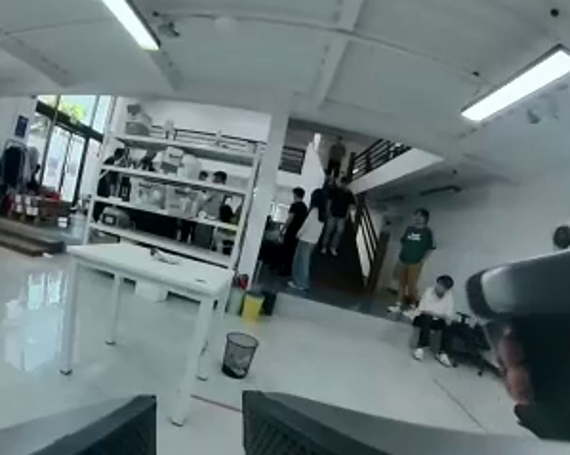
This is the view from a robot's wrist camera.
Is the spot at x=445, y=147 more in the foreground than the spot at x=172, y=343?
nope
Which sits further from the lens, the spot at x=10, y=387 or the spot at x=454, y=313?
the spot at x=454, y=313
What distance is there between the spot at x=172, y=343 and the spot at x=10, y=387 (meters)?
1.26 m
